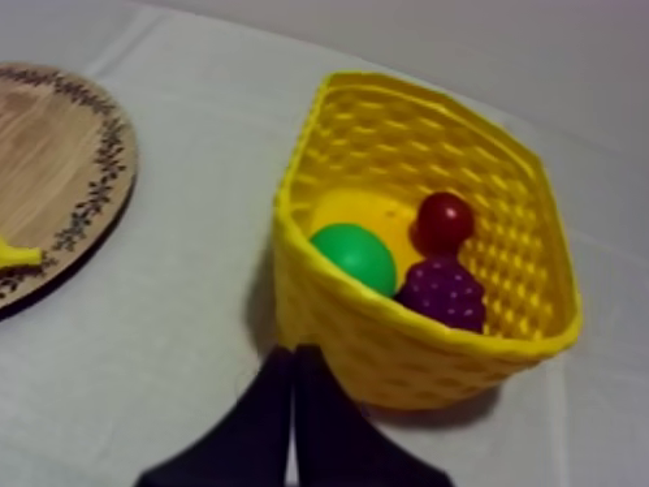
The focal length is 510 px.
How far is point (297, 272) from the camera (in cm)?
22.8
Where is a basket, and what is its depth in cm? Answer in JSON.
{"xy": [383, 340], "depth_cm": 22.6}
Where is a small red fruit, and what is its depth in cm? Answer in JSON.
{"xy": [444, 219], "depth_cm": 36.9}
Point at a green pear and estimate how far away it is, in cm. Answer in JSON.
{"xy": [354, 254], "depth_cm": 27.8}
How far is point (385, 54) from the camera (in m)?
0.59
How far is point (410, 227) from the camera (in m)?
0.40
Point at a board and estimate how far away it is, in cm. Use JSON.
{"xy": [57, 142], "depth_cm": 36.1}
